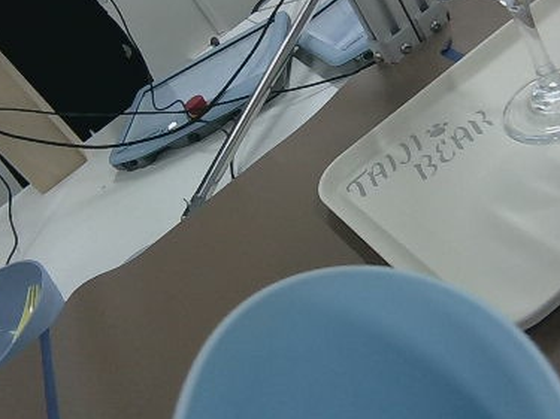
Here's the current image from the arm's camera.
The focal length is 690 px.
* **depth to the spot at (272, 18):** 104.1 cm
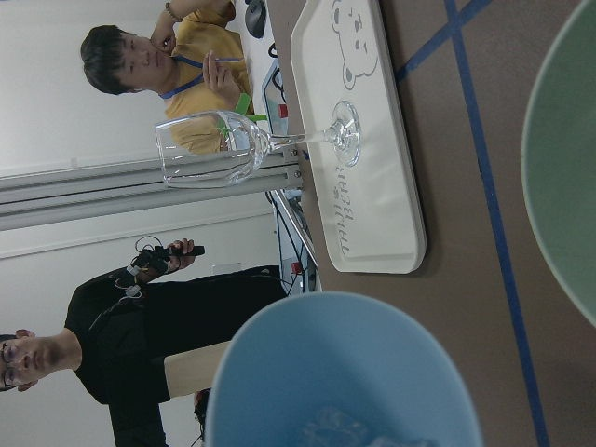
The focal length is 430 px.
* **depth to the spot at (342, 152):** 48.0 cm
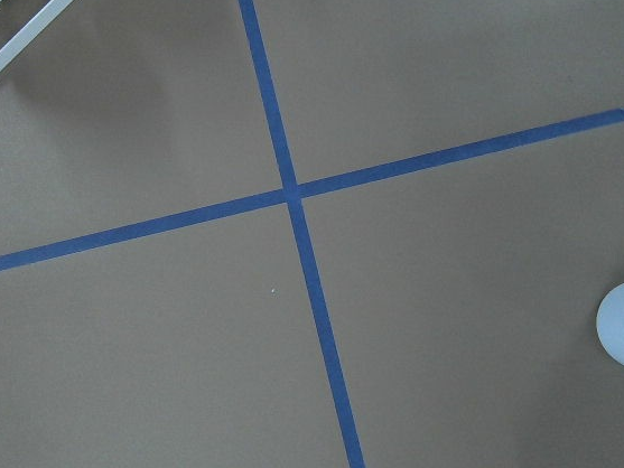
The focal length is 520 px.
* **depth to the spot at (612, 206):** 36.1 cm
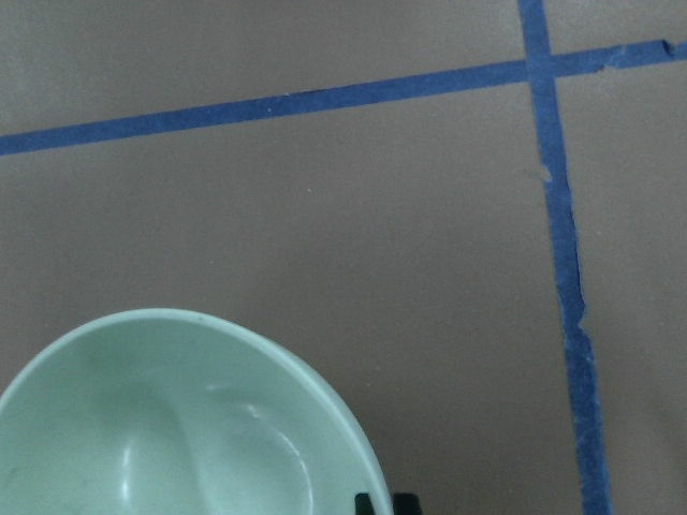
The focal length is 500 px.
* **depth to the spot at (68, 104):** 23.7 cm
